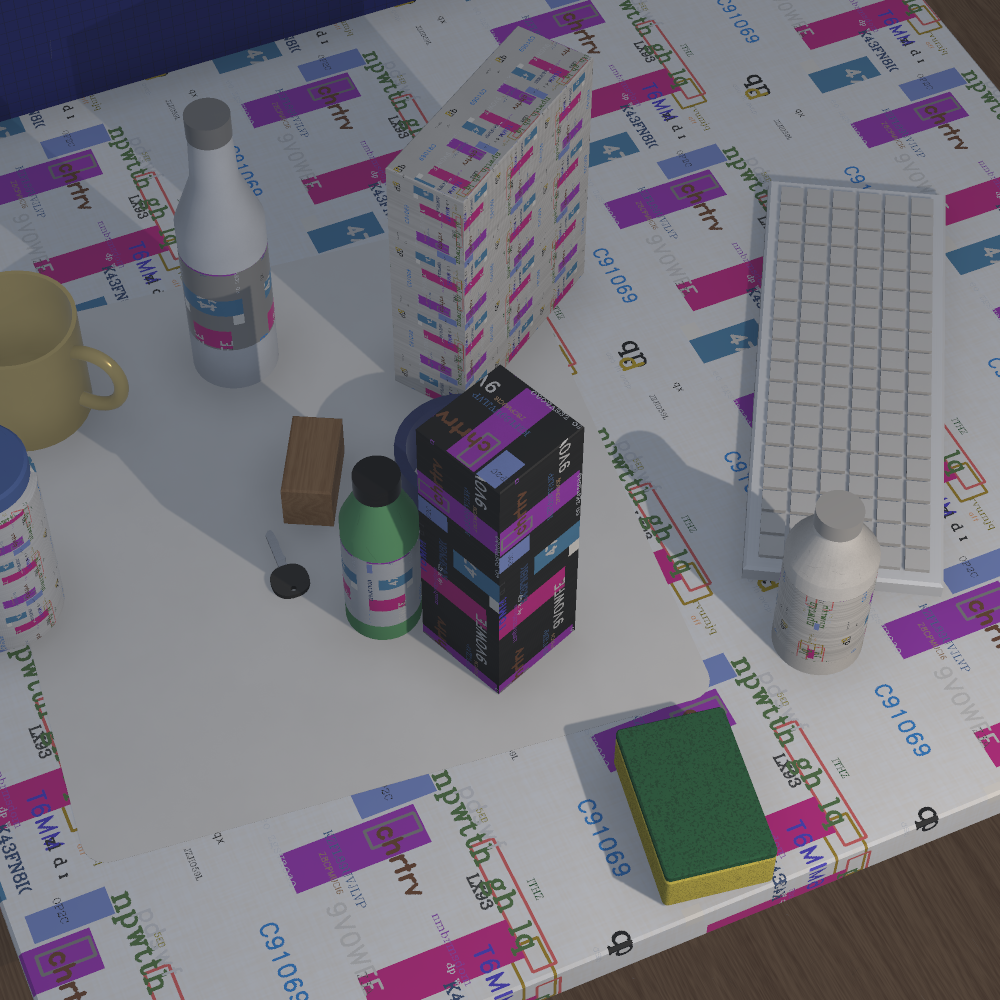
Operator: Can you tell how far the sponge at <694, 806> is from the camera? Say it as you would aloud.
Robot: one hundred forty-eight centimetres
Operator: For this image, determine the depth of the key at <286, 573>. Say it as you would aloud.
Robot: one hundred sixty-three centimetres
Operator: What is the distance between the camera and the box at <499, 526>? Say it as you would aloud.
Robot: one hundred forty-three centimetres
Operator: What is the direct line distance between point <503, 348> and the sponge at <694, 806>? Say it as you would aloud.
Robot: thirty-nine centimetres
Operator: Does point <804, 226> appear closer to the camera than point <417, 772> in this picture? (Y/N)
Robot: N
Operator: How far does the box at <499, 526> sit from the key at <286, 573>? Say it as you would aloud.
Robot: twenty-four centimetres
Operator: Tell me how far into the scene point <503, 348> sits, measured from the camera. Say it as you would aloud.
Robot: one hundred seventy-two centimetres
Operator: What depth does the camera see the block at <312, 471> at? Say it as you would aloud.
Robot: one hundred sixty-four centimetres
